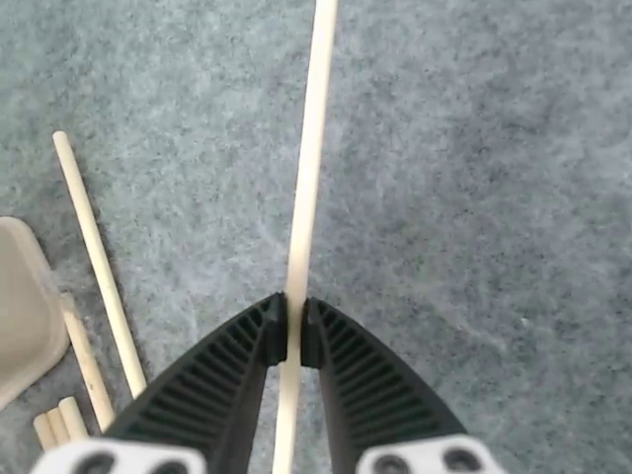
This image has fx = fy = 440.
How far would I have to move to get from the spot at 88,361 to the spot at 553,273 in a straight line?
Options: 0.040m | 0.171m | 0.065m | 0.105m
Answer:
0.171m
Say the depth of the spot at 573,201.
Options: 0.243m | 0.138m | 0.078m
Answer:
0.138m
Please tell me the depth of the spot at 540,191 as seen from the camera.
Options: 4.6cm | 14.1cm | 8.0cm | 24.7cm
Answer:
14.1cm
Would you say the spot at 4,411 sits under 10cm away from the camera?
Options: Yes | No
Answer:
No
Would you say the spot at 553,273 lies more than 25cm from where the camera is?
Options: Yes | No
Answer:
No
